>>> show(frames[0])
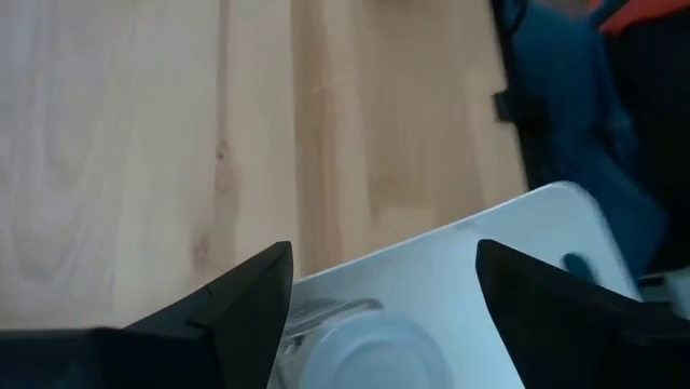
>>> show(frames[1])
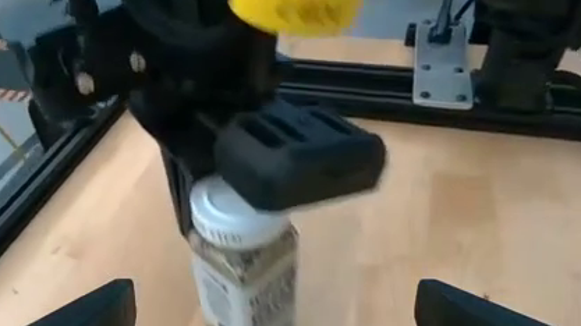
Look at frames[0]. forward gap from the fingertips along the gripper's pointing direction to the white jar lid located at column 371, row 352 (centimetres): 6.1
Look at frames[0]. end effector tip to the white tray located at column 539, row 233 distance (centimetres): 13.3
